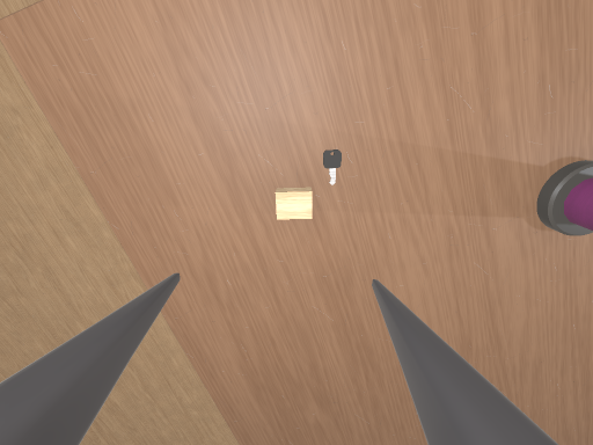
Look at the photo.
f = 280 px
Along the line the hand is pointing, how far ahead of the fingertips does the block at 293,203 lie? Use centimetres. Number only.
18.5

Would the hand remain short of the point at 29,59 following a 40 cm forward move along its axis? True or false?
false

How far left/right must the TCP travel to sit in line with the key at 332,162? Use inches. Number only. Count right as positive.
2.1

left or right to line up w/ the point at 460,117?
right

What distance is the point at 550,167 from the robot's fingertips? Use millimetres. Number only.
376

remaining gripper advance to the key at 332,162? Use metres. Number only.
0.204

